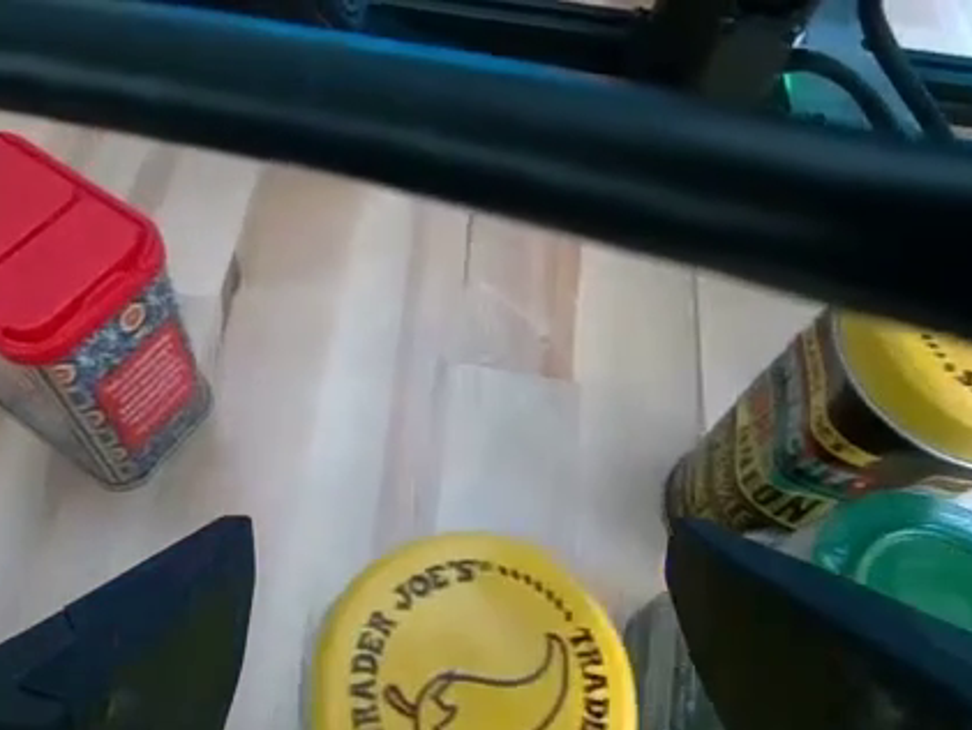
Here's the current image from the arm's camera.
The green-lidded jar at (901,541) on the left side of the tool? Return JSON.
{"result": false}
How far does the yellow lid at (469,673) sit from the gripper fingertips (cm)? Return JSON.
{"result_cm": 2}
